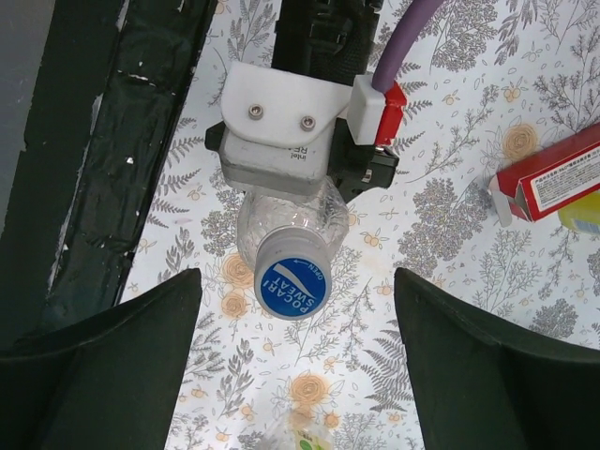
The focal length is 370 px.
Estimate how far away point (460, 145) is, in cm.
38.3
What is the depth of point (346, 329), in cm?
42.4
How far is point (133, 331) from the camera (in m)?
0.09
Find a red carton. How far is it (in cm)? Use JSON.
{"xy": [561, 173], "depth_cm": 36.1}
